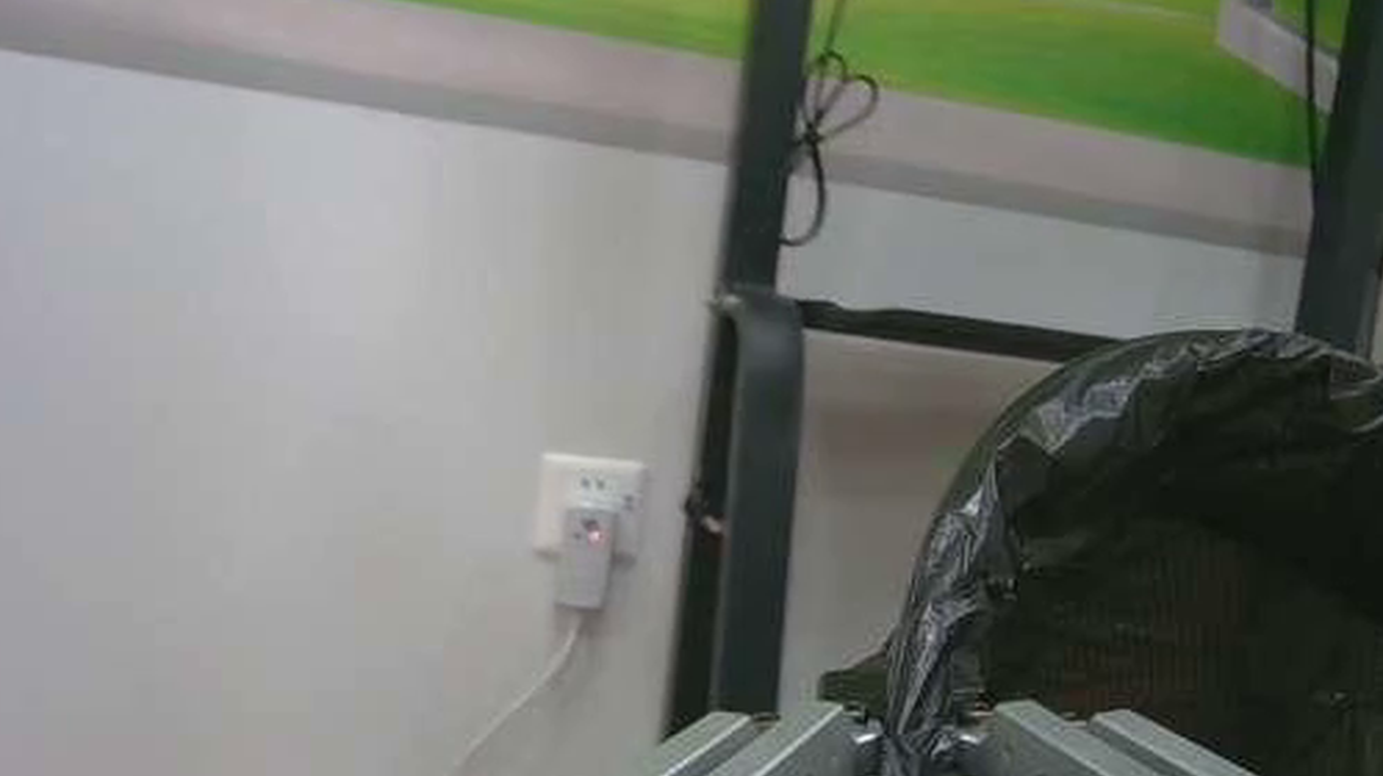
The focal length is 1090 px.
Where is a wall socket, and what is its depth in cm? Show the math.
Pixel: (575, 480)
Edges: (536, 503), (641, 512)
Size in the image = √((641 − 536)² + (512 − 503)²) = 105 px
Physical size ≈ 8.7 cm
Distance from the camera = focal length × physical size / size in the image = 1090 × 8.7 / 105 = 90.3 cm
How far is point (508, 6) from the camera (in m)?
0.86
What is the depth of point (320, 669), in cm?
89.5
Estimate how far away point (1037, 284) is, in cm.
100.1
